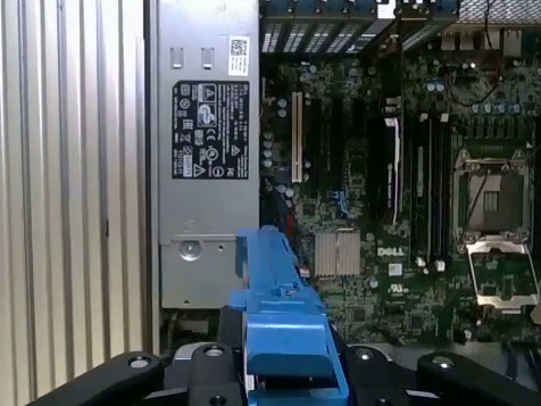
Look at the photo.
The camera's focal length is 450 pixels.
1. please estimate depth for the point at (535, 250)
47.3 cm or so.
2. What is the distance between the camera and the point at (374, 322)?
The point at (374, 322) sits about 47.2 cm away.
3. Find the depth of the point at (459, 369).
I'd estimate 11.4 cm.
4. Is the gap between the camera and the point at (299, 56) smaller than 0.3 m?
no
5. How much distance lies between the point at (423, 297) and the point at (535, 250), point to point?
Looks like 12.2 cm.
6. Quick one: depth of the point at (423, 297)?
It's 47.3 cm away.
